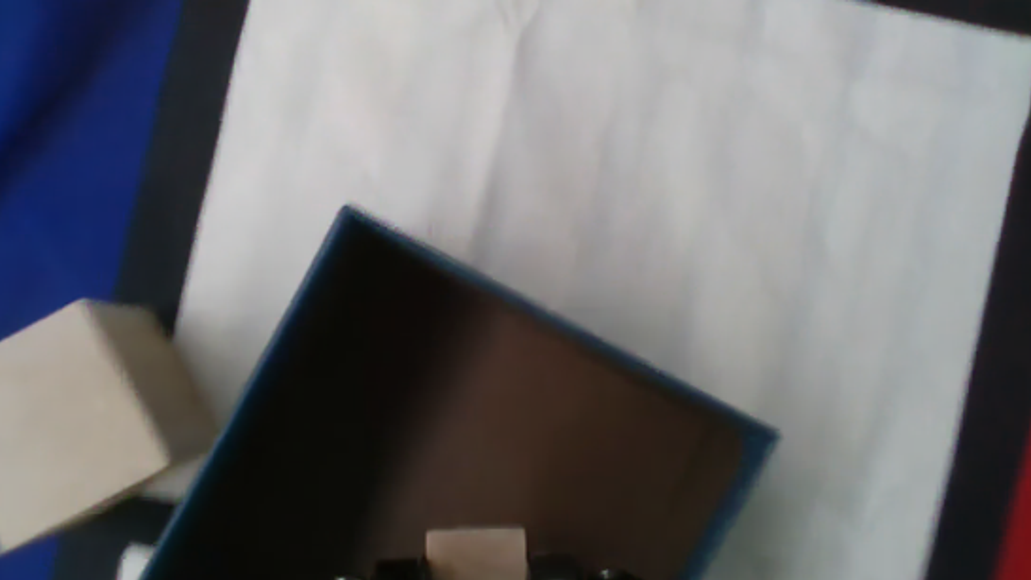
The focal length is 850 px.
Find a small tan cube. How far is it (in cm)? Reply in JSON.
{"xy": [67, 412], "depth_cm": 26.7}
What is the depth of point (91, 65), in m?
0.32
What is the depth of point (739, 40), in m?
0.33
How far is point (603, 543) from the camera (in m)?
0.33
